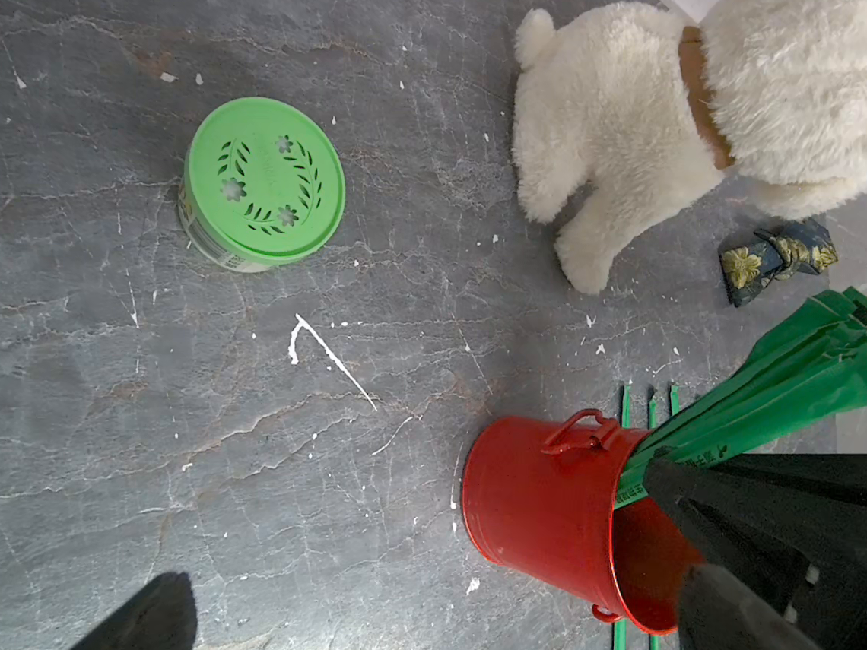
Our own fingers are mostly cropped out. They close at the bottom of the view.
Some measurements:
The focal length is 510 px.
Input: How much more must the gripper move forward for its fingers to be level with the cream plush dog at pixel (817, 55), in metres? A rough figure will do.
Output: Around 0.22 metres to go.
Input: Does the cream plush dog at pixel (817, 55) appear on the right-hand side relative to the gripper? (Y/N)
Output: Y
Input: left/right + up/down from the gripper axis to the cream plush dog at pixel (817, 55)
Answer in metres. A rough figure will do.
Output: It's 0.19 metres to the right and 0.08 metres up.
